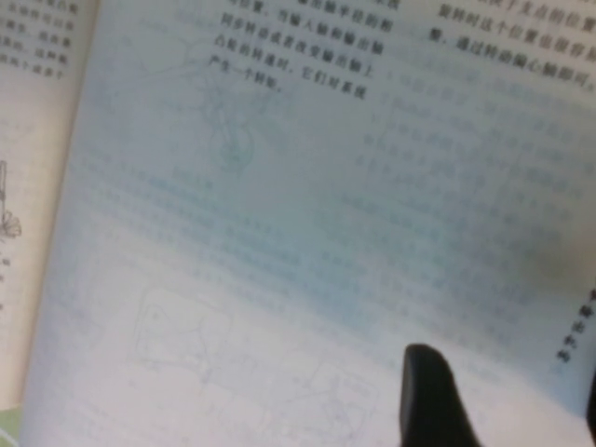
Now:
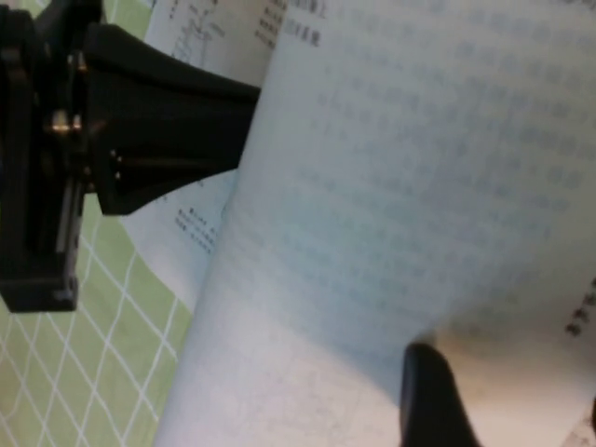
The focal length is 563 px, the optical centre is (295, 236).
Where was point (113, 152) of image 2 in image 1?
out of view
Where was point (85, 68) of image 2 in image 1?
out of view
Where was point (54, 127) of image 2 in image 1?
out of view
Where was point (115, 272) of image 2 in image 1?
out of view
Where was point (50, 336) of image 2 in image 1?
out of view
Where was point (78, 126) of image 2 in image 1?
out of view
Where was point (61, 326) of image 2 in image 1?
out of view
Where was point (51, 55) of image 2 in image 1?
out of view
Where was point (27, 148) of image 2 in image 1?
out of view
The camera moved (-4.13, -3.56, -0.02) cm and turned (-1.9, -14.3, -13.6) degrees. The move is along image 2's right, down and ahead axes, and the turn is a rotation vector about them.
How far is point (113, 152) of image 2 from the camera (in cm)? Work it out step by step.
In image 1: out of view, so can't triangulate
Estimated depth ≈ 19.3 cm
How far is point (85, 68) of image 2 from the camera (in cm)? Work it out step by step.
In image 1: out of view, so can't triangulate
Estimated depth ≈ 18.5 cm
